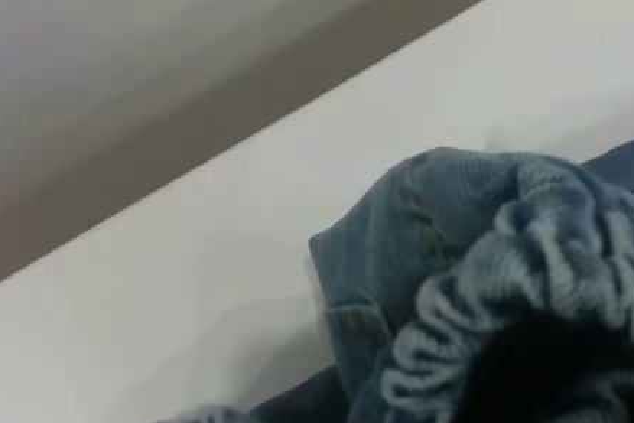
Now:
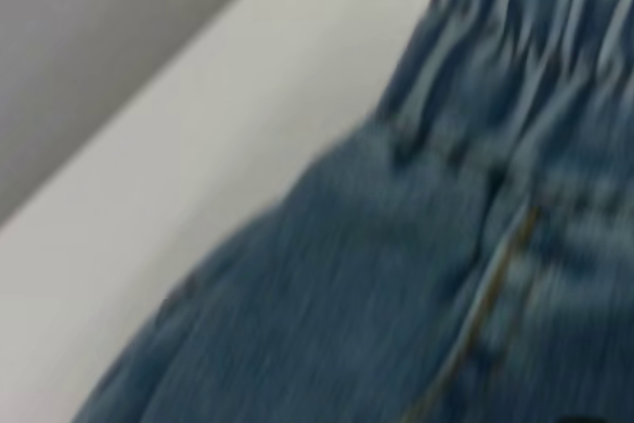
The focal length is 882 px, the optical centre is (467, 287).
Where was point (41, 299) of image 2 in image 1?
[425, 131]
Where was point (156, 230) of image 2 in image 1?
[507, 106]
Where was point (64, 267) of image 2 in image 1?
[443, 114]
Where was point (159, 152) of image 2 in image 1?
[513, 55]
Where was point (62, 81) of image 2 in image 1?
out of view
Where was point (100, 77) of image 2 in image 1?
out of view
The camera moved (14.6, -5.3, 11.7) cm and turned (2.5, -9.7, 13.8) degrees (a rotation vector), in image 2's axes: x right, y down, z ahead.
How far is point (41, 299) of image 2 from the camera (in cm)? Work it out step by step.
Same point in image 1: (425, 131)
Lens distortion: small
Without the rotation = (425, 131) rotated by (-2.5, 9.7, -13.8) degrees = (542, 166)
Disparity in x = 542 - 41 = 501 px
Pixels from centre = 542 - 467 = 75 px
Depth = (focal length * move right - pixels from centre * move ahead) / disparity = (882 * 14.6 - 75 * 11.7) / 501 = (12877.2 - 877.5) / 501 = 11999.7 / 501 = 24.0 cm
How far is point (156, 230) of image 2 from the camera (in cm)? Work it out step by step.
Same point in image 1: (507, 106)
Lens distortion: small
Without the rotation = (507, 106) rotated by (-2.5, 9.7, -13.8) degrees = (616, 120)
Disparity in x = 616 - 156 = 460 px
Pixels from centre = 616 - 467 = 149 px
Depth = (focal length * move right - pixels from centre * move ahead) / disparity = (882 * 14.6 - 149 * 11.7) / 460 = (12877.2 - 1743.3) / 460 = 11133.9 / 460 = 24.2 cm
